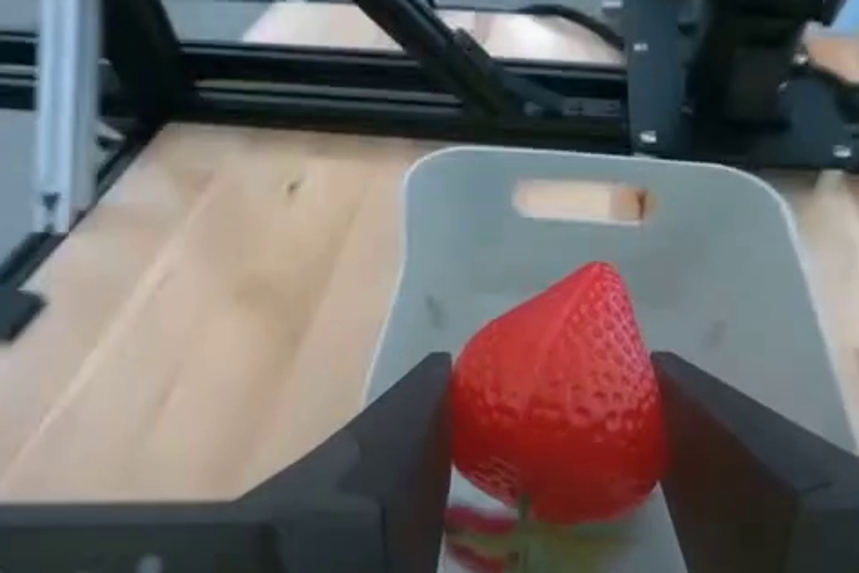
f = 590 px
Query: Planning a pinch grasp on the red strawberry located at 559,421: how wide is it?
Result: 3.3 cm
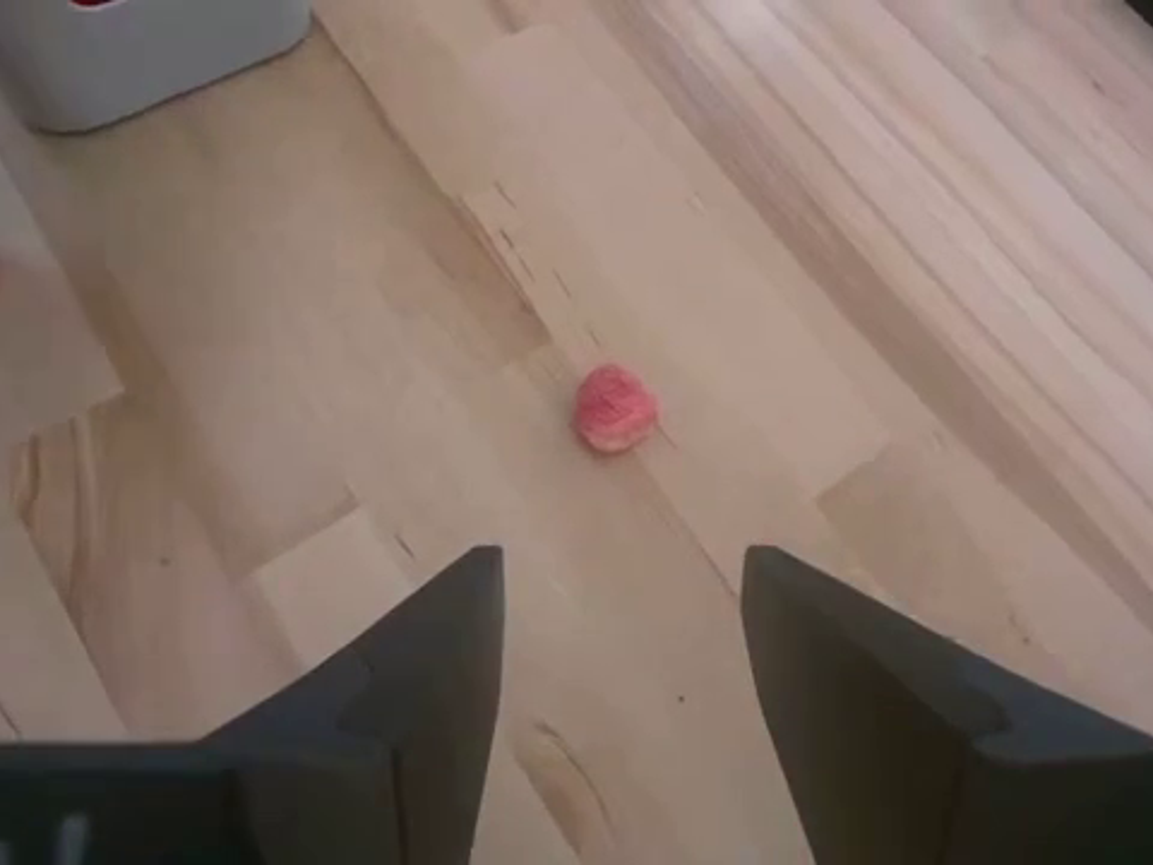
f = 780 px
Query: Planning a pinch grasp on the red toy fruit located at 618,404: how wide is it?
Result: 3.0 cm
